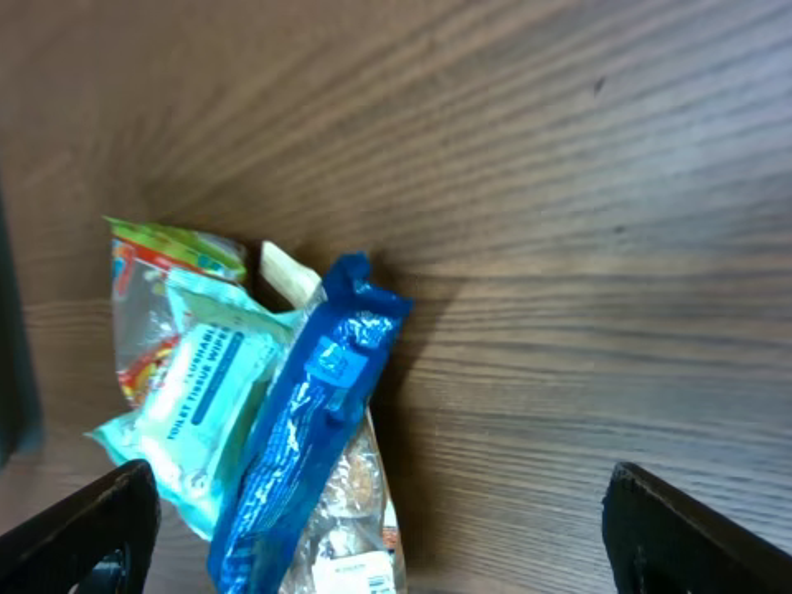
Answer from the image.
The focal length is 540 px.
the glossy blue packet near (311, 414) offset left or right: 30 millimeters left
